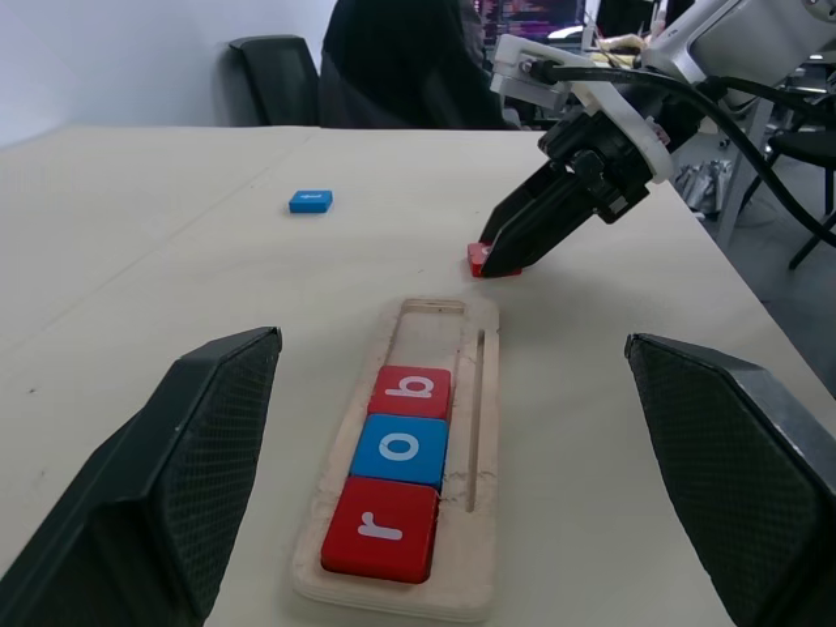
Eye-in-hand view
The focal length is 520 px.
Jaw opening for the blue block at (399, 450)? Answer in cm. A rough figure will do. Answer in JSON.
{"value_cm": 3}

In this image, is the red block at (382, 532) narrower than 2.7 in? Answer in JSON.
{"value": true}

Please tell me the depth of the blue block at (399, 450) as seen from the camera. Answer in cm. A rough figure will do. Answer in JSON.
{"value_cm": 18}

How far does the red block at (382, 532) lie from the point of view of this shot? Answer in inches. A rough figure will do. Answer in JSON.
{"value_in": 6}

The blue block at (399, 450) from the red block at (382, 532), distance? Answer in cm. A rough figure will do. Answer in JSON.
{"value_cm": 3}

